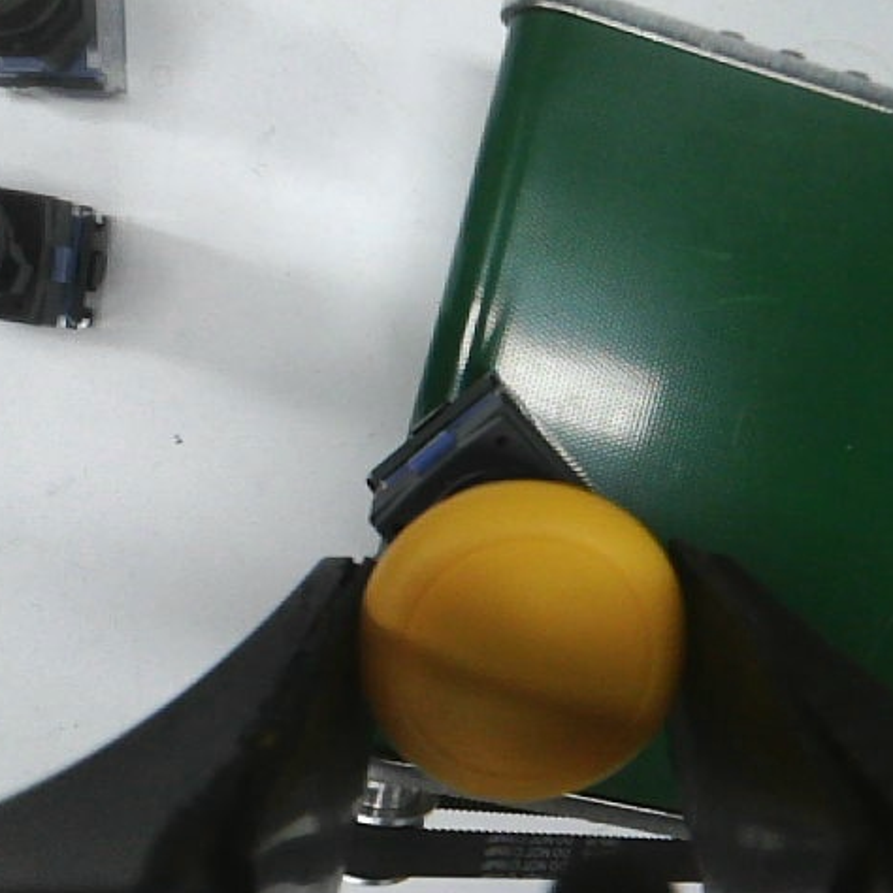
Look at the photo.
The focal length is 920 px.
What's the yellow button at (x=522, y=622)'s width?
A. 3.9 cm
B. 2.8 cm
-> A.
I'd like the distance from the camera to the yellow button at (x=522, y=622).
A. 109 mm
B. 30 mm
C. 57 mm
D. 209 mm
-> A.
